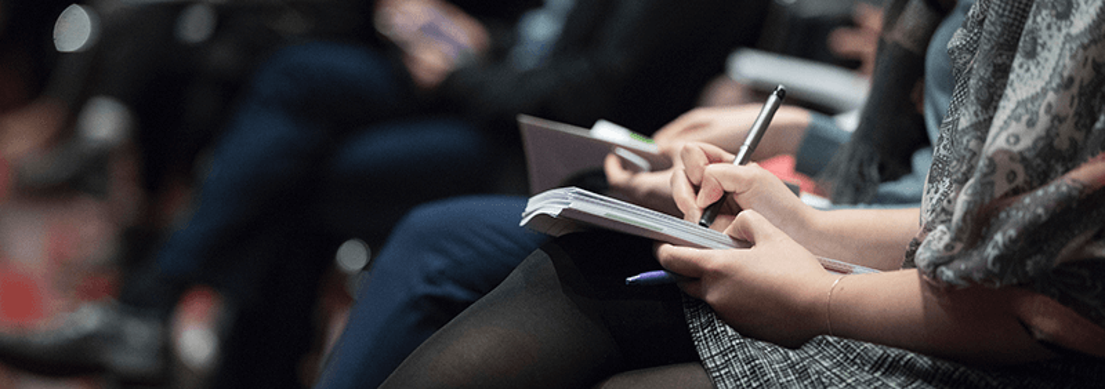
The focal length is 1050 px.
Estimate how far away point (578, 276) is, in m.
0.795
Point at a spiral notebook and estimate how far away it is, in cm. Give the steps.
Location: (631, 222)
Endpoints: (526, 203), (875, 269)
Apparent size = √((875 − 526)² + (269 − 203)²) = 355 px
True size ≈ 25.0 cm
Depth = focal length × true size ÷ apparent size = 1050 × 25.0 ÷ 355 = 73.9 cm
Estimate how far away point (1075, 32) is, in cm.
62.0
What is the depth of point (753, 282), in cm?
71.8
